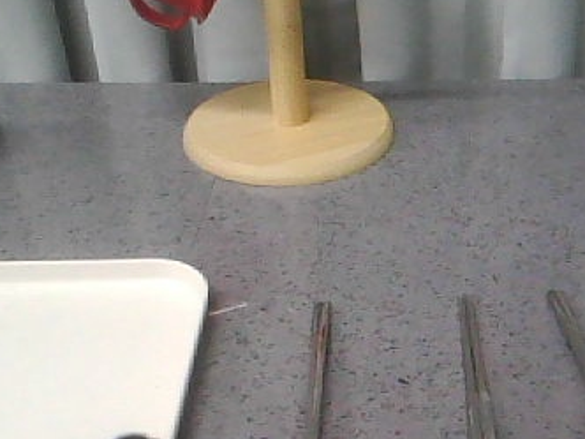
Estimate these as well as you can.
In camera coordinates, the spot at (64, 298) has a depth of 18.9 inches.
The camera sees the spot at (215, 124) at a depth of 24.7 inches.
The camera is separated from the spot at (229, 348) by 17.3 inches.
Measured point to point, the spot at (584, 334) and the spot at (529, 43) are 12.9 inches apart.
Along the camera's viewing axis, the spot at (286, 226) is 21.0 inches out.
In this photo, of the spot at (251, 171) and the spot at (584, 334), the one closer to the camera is the spot at (584, 334).
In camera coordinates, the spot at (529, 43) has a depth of 26.8 inches.
